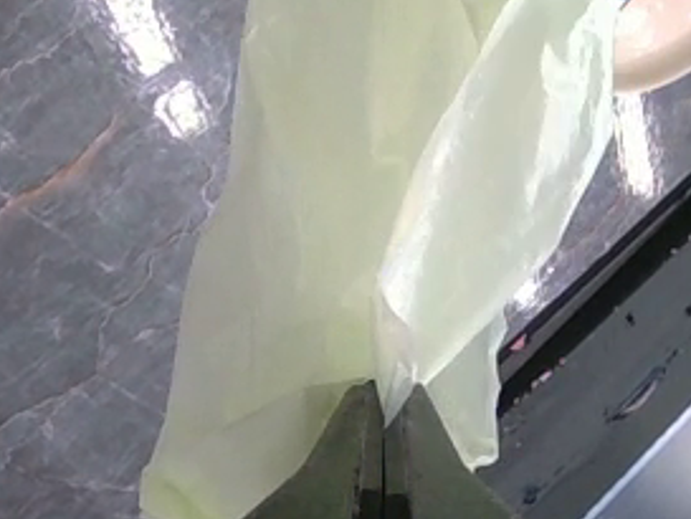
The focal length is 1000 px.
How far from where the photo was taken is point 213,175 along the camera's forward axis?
0.278m

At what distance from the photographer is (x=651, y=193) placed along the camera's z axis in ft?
1.389

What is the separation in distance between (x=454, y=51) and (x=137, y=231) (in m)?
0.151

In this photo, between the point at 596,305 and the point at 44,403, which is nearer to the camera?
the point at 44,403

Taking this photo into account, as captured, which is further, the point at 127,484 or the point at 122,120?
the point at 127,484

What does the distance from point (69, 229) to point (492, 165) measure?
0.491ft

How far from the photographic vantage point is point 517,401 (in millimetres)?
423

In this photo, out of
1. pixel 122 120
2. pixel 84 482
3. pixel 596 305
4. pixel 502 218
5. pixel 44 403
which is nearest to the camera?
pixel 502 218

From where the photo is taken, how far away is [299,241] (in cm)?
14.7

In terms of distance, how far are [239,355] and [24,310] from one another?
123 millimetres

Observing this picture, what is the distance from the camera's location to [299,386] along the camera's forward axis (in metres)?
0.148

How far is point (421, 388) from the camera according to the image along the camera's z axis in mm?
136

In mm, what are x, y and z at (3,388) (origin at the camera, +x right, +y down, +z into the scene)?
(-89, 34, 264)

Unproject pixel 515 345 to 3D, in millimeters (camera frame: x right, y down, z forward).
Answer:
(71, 36, 413)

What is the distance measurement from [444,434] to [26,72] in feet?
0.505

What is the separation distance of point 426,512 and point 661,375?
428 millimetres

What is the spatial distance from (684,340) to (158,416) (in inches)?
11.72

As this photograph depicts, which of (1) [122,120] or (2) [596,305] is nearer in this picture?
(1) [122,120]

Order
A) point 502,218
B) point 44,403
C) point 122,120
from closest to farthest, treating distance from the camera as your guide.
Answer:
point 502,218, point 122,120, point 44,403

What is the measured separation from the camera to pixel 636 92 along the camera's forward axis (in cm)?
36.5

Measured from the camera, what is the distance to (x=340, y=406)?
13.5 cm

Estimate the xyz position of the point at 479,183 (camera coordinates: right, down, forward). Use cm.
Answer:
(1.9, -1.1, 13.8)

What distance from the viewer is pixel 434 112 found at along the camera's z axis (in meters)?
0.139
